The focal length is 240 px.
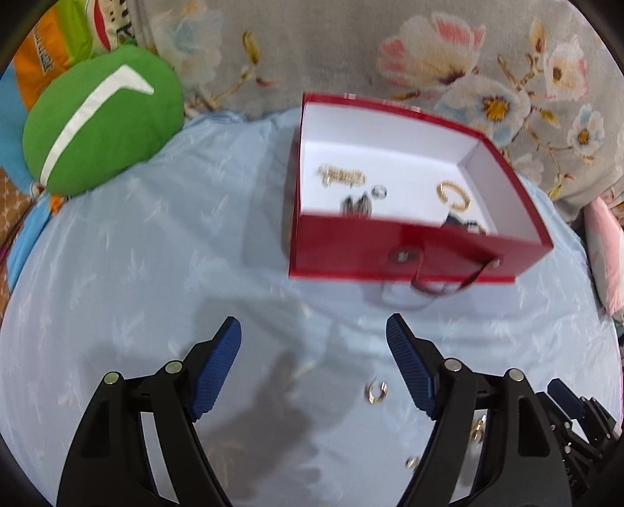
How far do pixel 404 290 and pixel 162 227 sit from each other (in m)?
0.287

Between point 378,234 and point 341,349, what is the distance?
4.01 inches

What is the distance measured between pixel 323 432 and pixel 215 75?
552mm

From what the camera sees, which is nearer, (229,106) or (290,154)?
(290,154)

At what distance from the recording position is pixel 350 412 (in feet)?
0.530

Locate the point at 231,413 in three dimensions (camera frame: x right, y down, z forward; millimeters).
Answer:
(-63, 126, 150)

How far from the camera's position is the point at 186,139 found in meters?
0.364

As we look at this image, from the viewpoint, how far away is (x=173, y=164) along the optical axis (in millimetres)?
323

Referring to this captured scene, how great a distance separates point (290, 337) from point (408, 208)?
0.744ft

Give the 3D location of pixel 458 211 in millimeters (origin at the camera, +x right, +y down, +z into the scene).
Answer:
(223, -63, 314)

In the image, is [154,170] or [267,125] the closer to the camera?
[154,170]

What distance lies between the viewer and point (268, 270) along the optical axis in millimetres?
237

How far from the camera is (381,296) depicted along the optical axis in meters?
0.232

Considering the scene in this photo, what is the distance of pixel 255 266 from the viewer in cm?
23.7

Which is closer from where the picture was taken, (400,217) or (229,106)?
(400,217)

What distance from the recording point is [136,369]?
0.501ft

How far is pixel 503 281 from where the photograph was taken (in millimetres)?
261

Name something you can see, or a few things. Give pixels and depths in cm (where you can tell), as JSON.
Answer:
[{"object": "small hoop earring", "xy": [376, 392]}, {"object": "green round cushion", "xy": [101, 121]}, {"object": "red box", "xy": [409, 249], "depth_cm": 19.3}, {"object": "gold chain", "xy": [342, 176]}, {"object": "floral grey blanket", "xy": [390, 50]}, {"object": "silver ring", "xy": [379, 190]}]
